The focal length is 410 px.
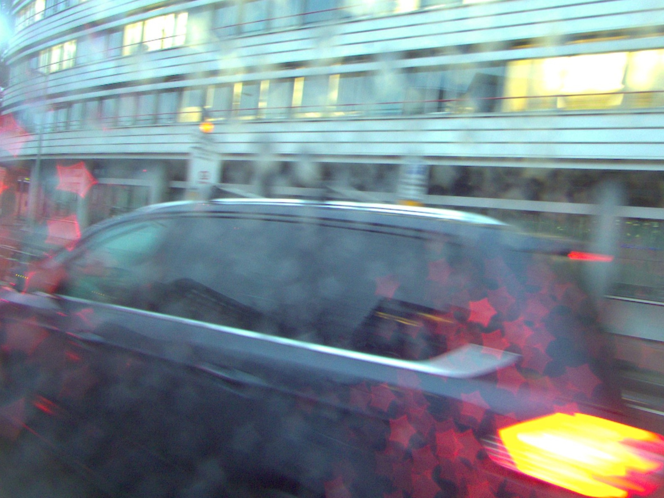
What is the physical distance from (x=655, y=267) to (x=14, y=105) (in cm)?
3737

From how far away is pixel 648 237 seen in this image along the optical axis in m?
11.2

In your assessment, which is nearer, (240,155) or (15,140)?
(240,155)

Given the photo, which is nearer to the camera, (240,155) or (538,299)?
(538,299)

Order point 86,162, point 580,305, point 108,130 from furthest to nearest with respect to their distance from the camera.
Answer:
1. point 86,162
2. point 108,130
3. point 580,305

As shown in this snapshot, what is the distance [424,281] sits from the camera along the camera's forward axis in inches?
55.2

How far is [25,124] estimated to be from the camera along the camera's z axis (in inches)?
1186

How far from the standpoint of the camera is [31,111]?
30.1 m

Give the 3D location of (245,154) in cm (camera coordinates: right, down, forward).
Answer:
(-308, -324, 1488)

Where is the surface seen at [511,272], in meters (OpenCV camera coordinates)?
(0.56, 0.07, 1.25)

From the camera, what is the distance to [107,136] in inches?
806

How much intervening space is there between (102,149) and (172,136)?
889 centimetres

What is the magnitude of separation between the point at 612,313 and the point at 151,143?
14.7 meters

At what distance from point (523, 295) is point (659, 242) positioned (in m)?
13.0

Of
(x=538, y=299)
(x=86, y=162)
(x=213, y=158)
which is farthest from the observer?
(x=86, y=162)

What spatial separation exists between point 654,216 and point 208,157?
13740mm

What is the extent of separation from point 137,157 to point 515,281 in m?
14.3

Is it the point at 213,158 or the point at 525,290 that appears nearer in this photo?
the point at 525,290

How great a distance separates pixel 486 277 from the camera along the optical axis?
1.40 m

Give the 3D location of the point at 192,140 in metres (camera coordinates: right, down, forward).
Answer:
(-4.63, -3.46, 13.97)

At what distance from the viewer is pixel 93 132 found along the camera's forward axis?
21.0 m

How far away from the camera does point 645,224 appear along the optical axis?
1118cm

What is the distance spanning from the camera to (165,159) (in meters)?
13.9
